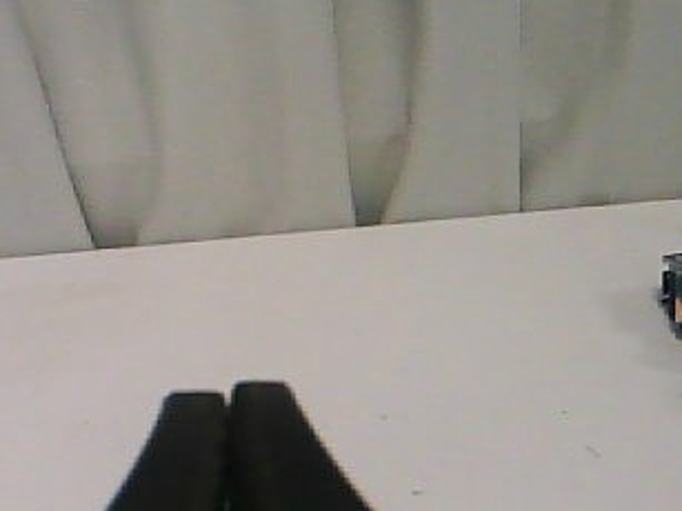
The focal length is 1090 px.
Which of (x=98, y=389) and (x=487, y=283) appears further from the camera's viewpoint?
(x=487, y=283)

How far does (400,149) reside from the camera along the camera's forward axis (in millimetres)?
673

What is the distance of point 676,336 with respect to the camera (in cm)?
60.4

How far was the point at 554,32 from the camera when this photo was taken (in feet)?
2.13

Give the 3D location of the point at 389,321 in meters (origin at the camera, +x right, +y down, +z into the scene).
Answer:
(0.028, 0.038, 0.635)

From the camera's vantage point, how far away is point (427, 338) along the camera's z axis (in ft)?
2.02

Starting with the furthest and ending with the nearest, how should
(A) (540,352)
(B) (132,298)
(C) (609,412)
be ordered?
(B) (132,298)
(A) (540,352)
(C) (609,412)

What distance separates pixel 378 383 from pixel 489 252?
0.16 meters

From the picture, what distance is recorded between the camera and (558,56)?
0.66m

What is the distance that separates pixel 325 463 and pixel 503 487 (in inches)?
16.23

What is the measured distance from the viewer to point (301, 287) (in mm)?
673

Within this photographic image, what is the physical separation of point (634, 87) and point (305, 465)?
0.59 m

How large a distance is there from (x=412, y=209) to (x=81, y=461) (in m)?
0.27

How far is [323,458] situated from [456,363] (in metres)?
0.50

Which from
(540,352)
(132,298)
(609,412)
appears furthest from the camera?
(132,298)

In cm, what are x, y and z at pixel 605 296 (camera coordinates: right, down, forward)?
(15.2, 2.3, 64.8)

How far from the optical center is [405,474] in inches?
20.11

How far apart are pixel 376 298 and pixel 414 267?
0.05m

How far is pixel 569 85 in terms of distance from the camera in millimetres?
667

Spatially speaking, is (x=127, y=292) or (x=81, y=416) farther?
(x=127, y=292)

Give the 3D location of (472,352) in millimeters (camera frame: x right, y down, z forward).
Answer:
(71, 52, 601)

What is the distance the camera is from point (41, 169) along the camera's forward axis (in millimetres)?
667

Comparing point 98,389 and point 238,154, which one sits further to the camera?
point 238,154
